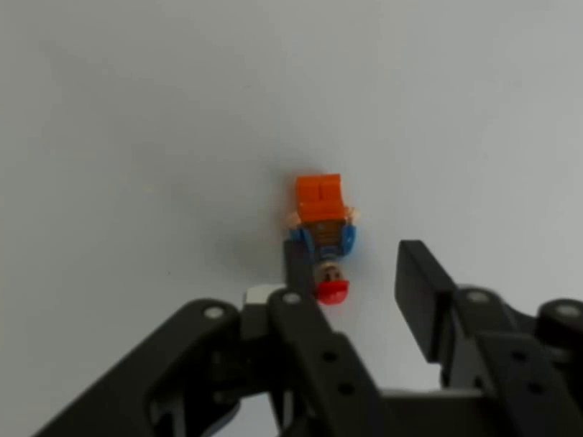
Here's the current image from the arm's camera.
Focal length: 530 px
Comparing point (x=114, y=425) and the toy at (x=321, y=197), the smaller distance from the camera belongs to point (x=114, y=425).
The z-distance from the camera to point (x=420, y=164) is 20 cm.
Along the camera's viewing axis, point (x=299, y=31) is 20 cm out.
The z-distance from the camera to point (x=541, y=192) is 20 cm.
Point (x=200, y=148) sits 19 cm from the camera.
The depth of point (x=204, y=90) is 19 cm.
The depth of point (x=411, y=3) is 21 cm.
